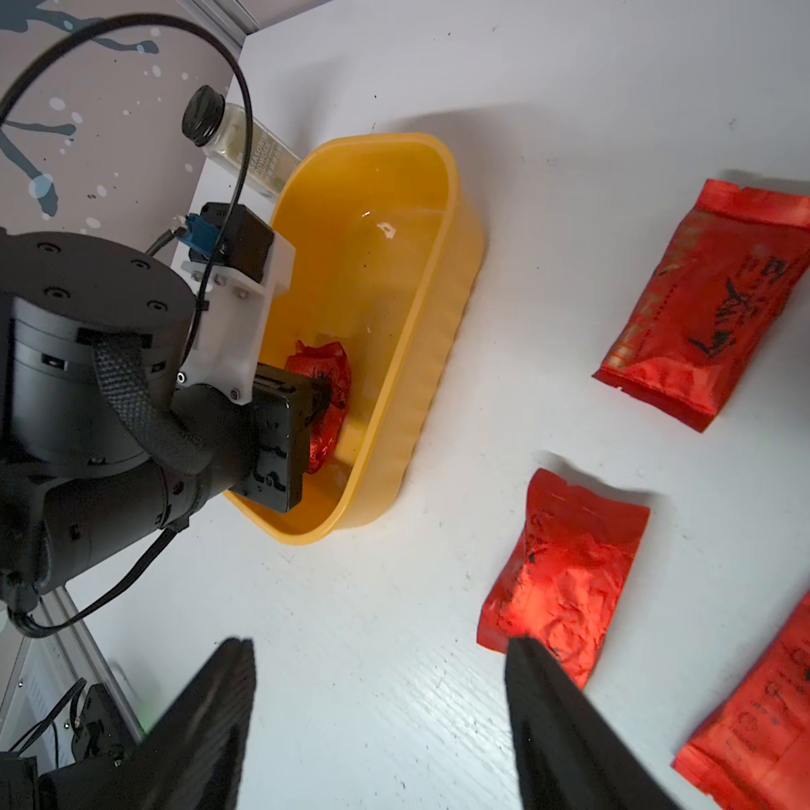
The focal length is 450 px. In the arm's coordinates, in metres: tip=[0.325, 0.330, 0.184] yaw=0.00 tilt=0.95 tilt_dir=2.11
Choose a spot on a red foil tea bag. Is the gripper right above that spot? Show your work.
Red foil tea bag: at (748, 237)
Going straight down, the gripper lands at: (569, 605)
Offset right in the image ≈ 0.094 m
Offset up in the image ≈ 0.149 m
Image right, in the arm's axes = (cos(yaw), sin(yaw)) = (cos(0.00), sin(0.00)) = (1.000, 0.000)
Image up, in the arm's axes = (-sin(yaw), cos(yaw)) = (0.000, 1.000)
Move = offset right * image right + offset up * image up = 0.094 * (1.000, 0.000) + 0.149 * (0.000, 1.000) = (0.094, 0.149) m
Target = tip + move = (0.325, 0.330) + (0.094, 0.149) = (0.419, 0.479) m
Distance to move = sqrt(0.094^2 + 0.149^2) = 0.176 m
Lined up (within 0.02 m)? 0.176 >= 0.02, so no
